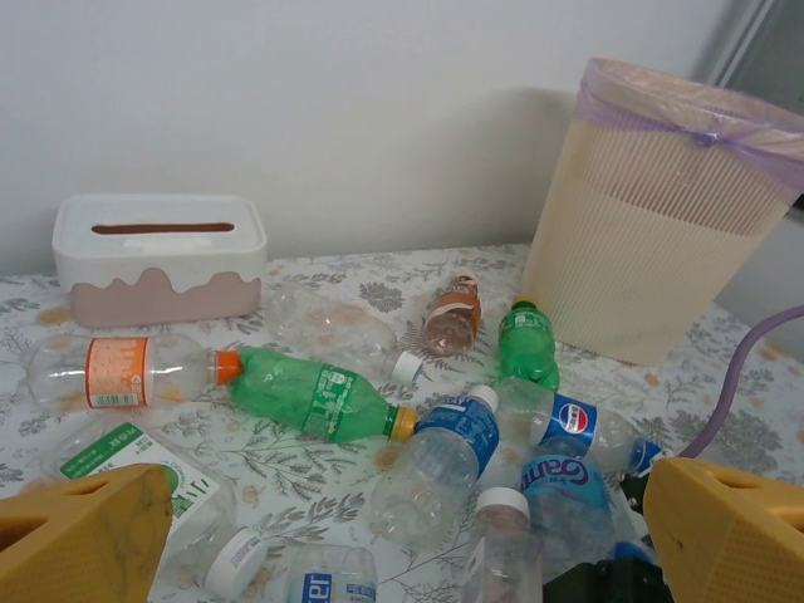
To grasp the green bottle at <324, 401>, the gripper must open about 6 centimetres.
In the comparison between the brown bottle at <454, 320> and the tissue box at <141, 258>, the closer to the camera is the tissue box.
Along the camera's viewing axis, the green bottle at <324, 401> is 40 centimetres out.
Based on the photo, the length of the green bottle at <324, 401> is estimated at 16 centimetres.
